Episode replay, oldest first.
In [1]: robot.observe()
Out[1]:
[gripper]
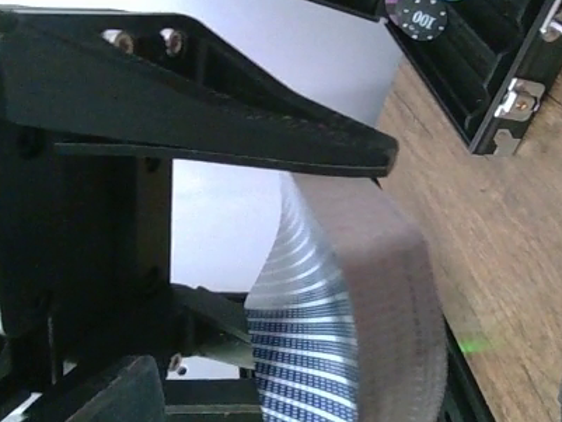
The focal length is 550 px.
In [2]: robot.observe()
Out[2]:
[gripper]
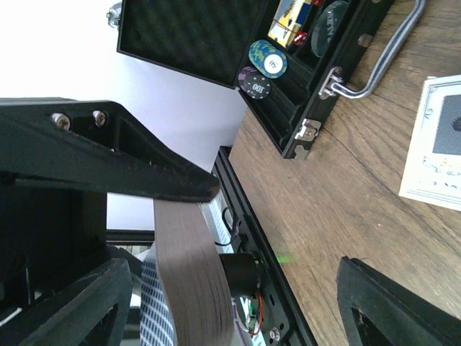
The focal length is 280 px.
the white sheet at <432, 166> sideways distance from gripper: 14.0cm right
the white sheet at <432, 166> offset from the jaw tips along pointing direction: 11.0cm
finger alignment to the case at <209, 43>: 4.0cm left, 6.9cm up
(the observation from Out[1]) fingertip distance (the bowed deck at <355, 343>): 1.5cm
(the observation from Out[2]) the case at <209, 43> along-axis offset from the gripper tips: 43.6cm
